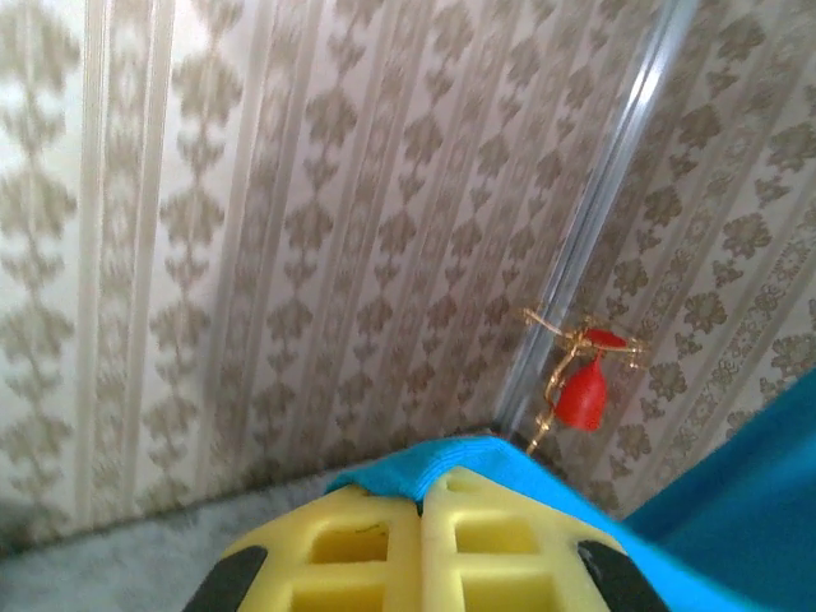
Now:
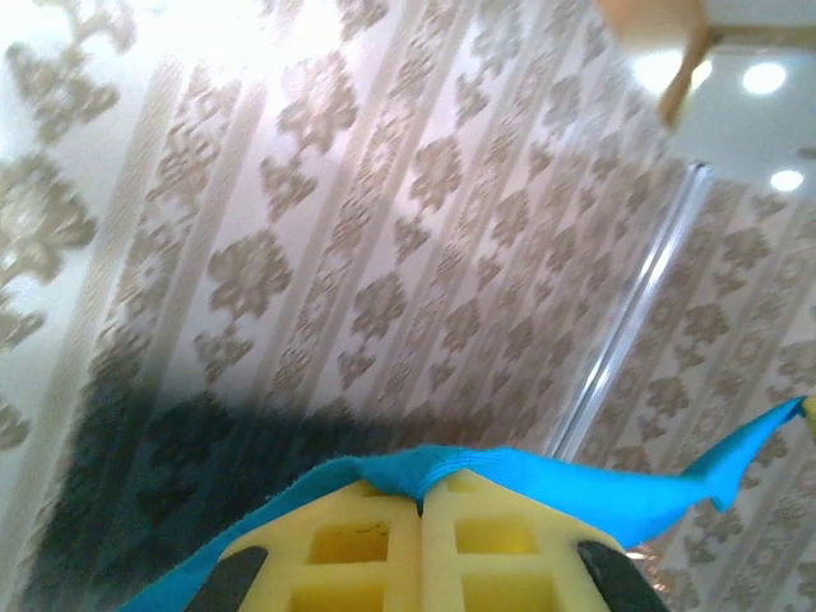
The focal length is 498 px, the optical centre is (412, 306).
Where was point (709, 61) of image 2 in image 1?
out of view
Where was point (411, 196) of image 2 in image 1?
[336, 14]
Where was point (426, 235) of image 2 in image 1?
[361, 50]
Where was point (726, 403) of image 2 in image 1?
[715, 204]
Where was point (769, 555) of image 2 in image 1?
[748, 337]
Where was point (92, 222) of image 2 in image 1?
[76, 46]
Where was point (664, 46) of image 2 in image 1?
out of view
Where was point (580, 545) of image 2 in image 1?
on the gripper
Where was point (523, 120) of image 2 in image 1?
out of view
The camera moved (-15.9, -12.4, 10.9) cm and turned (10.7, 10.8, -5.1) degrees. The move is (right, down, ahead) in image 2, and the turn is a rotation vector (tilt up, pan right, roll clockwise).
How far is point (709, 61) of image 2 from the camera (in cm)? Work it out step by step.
In image 1: out of view, so can't triangulate
Depth ≈ 229.5 cm
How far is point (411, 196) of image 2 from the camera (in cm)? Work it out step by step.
In image 1: (336, 14)
Lens distortion: small
With the camera's turn undone = (336, 14) rotated by (-10.7, -10.8, 5.1) degrees = (269, 110)
Shift in x = 269 − 411 = -142 px
Pixels from centre = 269 − 412 = -143 px
Depth = (focal length × move right − pixels from centre × move ahead) ÷ shift = (498 × (-15.9) − (-143) × 10.9) ÷ (-142) = (-7918.2 − (-1558.7)) ÷ (-142) = -6359.5 ÷ (-142) = 44.8 cm
